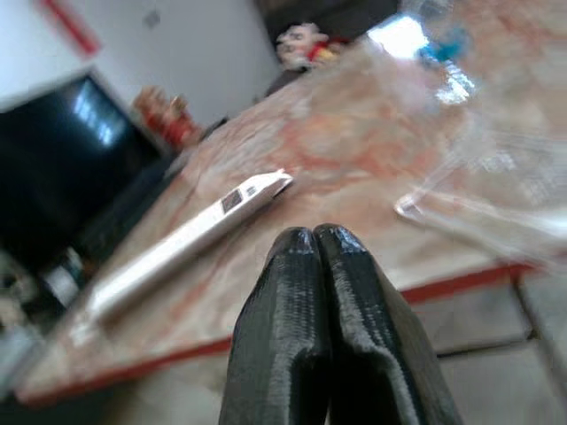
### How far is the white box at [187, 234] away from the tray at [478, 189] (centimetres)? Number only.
30.7

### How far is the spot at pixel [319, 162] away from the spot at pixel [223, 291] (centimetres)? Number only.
20.8

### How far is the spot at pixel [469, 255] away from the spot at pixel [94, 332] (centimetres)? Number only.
44.1

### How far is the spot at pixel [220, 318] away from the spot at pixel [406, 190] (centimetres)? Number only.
19.9

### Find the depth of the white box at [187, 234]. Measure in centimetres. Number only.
42.6

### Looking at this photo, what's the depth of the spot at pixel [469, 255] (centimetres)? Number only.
22.6

